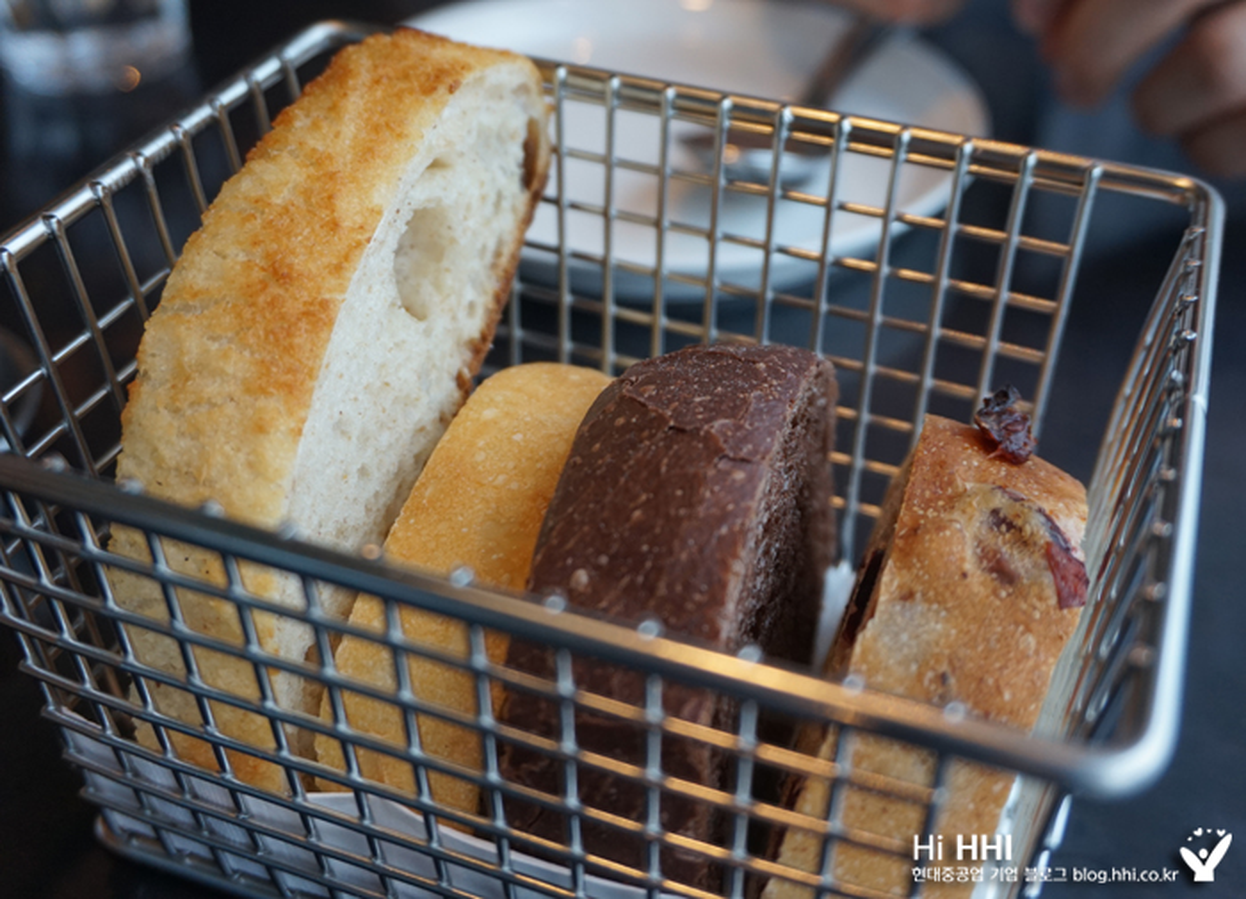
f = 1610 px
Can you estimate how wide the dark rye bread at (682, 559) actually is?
4.3 centimetres
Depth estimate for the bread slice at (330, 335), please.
25.5 centimetres
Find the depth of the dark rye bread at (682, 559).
23.2 centimetres
